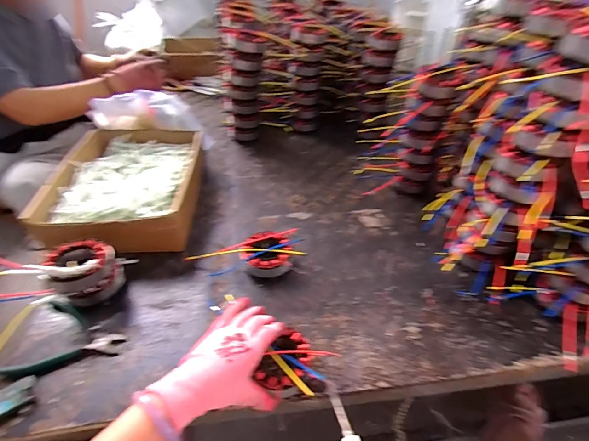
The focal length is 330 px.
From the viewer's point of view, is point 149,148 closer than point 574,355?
No

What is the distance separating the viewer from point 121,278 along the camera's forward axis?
21.47 inches

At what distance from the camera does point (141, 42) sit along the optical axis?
1.36 meters

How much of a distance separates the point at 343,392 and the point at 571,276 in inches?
14.74

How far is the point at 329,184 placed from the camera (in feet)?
2.51

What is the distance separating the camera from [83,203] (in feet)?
1.98

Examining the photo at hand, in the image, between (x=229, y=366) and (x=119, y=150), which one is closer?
(x=229, y=366)

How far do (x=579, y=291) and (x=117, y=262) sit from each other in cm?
72.6

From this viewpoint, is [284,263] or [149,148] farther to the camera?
[149,148]

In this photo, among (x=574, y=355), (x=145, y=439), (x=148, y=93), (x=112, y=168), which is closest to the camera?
(x=145, y=439)

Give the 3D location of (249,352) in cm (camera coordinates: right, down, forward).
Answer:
(-5.2, 15.1, 38.3)

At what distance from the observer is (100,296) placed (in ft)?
1.69

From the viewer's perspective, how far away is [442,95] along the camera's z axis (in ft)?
1.92

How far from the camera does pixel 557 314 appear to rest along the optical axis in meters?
0.49

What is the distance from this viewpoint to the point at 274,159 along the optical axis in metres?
0.86

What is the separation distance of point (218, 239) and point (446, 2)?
916 mm

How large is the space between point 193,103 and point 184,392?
981 millimetres

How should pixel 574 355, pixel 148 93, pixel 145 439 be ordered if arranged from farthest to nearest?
pixel 148 93
pixel 574 355
pixel 145 439

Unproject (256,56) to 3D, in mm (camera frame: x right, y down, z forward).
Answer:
(-89, -391, 795)

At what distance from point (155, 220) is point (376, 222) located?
0.42 m

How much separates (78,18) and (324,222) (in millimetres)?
1767

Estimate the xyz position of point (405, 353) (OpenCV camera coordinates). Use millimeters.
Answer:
(160, 190, 474)

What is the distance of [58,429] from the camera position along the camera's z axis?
1.358 feet
